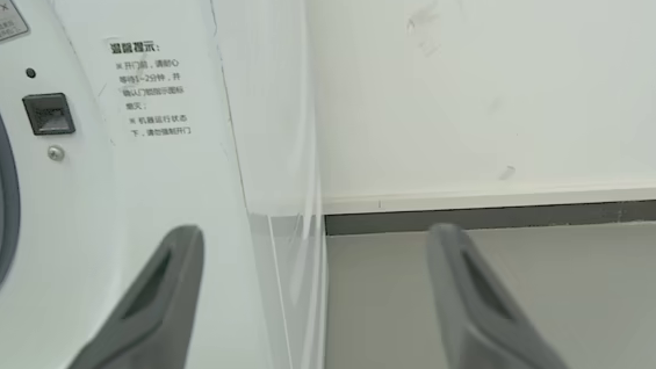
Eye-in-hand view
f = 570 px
Q1. Of the surface at (341, 93) and the surface at (64, 145), is the latter farther from the camera?
A1. Nope

Q2. Has the dark skirting at pixel (532, 215) got more than 200 cm of space between it and the camera?
A2. Nope

Q3. Kindly provide the distance between the dark skirting at pixel (532, 215) and the surface at (575, 248).
A3. Roughly 8.8 cm.

Q4. Please identify which of the surface at (236, 333) and the surface at (575, 248) is nearest the camera.
A4. The surface at (236, 333), I think.

Q5. How far from the surface at (341, 93) is the surface at (236, 333)?
A5. I get 62.2 cm.

